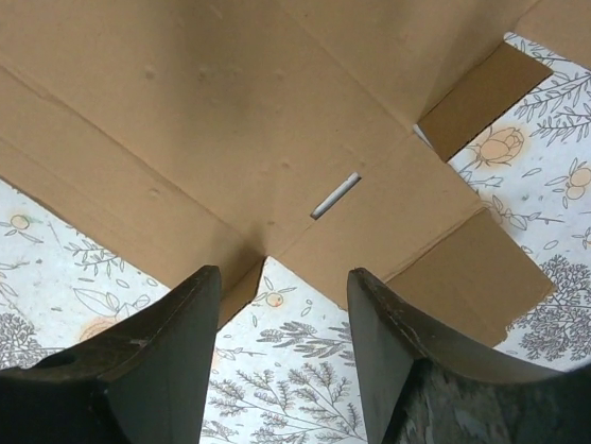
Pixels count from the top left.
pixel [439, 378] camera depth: 6.3 centimeters
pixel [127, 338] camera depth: 8.6 centimeters
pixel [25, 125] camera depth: 19.3 centimeters
